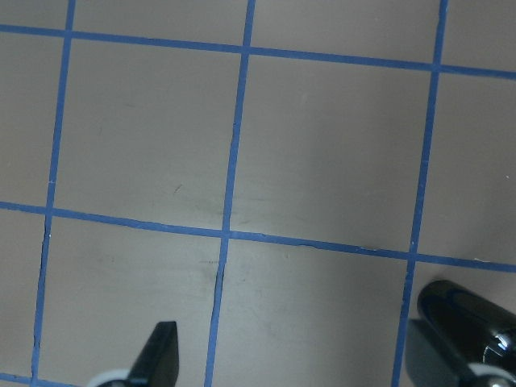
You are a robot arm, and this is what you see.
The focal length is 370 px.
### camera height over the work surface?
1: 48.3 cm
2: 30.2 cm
1

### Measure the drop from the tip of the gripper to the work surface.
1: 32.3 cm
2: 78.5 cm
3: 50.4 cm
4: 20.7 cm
1

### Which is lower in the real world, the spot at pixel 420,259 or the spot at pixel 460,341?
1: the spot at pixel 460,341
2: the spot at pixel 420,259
2

